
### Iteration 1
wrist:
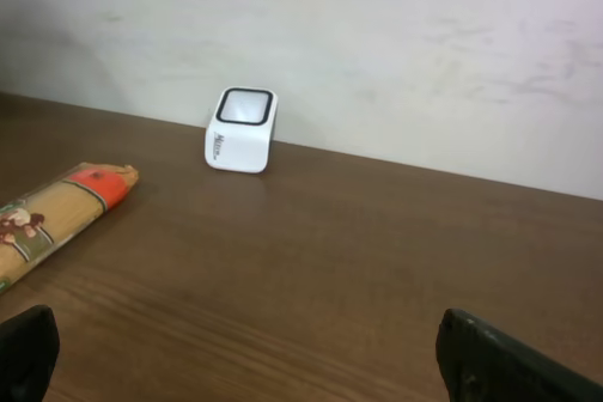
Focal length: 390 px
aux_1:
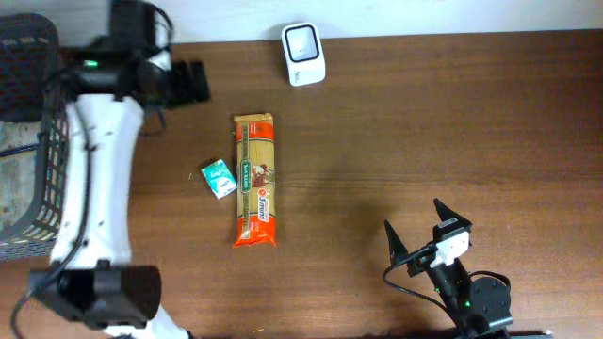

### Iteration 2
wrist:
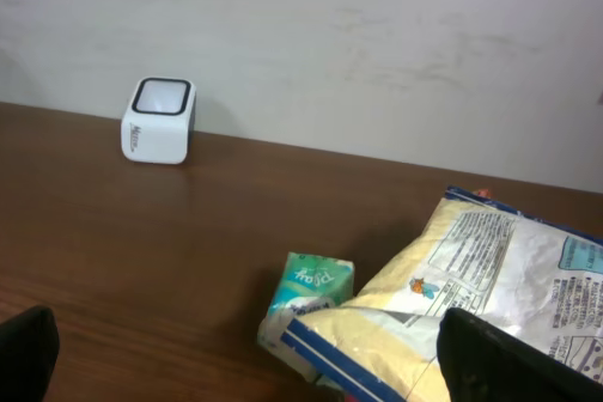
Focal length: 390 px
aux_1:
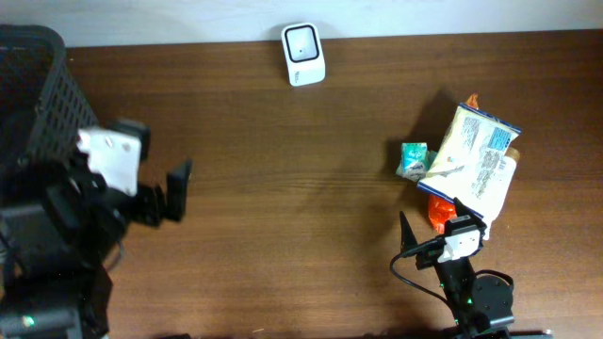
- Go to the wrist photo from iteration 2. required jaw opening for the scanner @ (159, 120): 3.7 inches
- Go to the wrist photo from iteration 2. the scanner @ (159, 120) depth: 20.4 inches
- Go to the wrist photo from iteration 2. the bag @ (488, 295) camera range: 8.8 inches
